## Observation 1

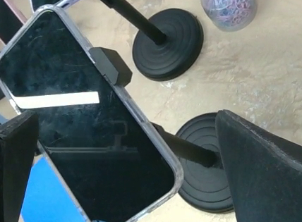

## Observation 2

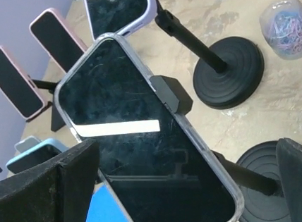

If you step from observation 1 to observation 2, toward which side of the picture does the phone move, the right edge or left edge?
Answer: right edge
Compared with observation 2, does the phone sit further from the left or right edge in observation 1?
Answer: right
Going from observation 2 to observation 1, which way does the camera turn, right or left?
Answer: right
